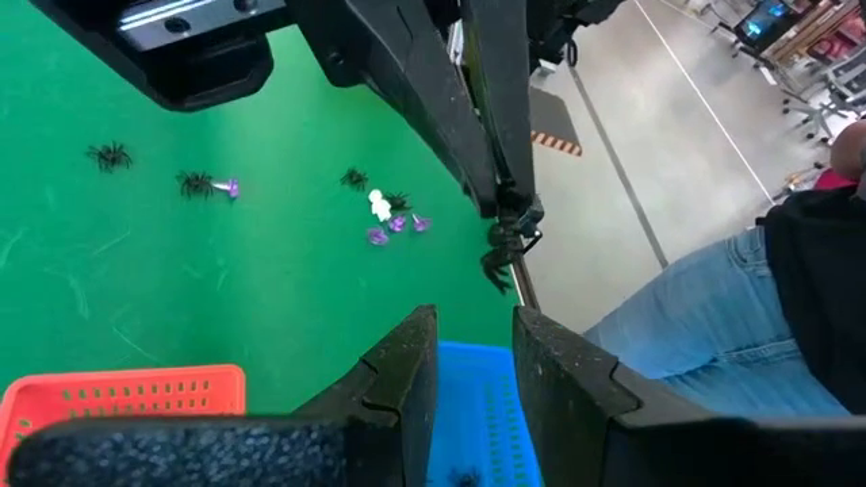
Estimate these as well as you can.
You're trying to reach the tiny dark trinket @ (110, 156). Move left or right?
left
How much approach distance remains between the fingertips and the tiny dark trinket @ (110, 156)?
27.6 centimeters
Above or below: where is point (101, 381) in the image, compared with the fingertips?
below
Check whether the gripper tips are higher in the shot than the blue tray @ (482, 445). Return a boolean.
true
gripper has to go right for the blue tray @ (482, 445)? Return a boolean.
true
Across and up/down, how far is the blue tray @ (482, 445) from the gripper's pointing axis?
2.9 centimeters to the right, 23.3 centimeters down
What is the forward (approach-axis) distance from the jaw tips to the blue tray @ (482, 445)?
19.9 centimeters
